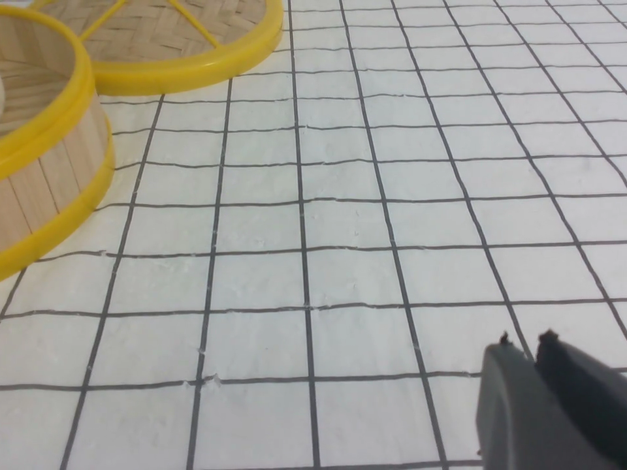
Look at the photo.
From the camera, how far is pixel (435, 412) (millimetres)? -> The z-distance from the camera to pixel (435, 412) is 239 mm.
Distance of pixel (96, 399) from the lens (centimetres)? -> Seen from the camera, pixel (96, 399) lies at a depth of 24.3 cm.
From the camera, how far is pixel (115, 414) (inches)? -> From the lens, pixel (115, 414) is about 9.3 in away.
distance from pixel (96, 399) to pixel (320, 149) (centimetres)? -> The straight-line distance between pixel (96, 399) and pixel (320, 149) is 20.6 cm.
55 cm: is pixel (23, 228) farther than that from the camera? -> no
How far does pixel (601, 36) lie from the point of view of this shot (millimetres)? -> Pixel (601, 36) is at a depth of 503 mm.
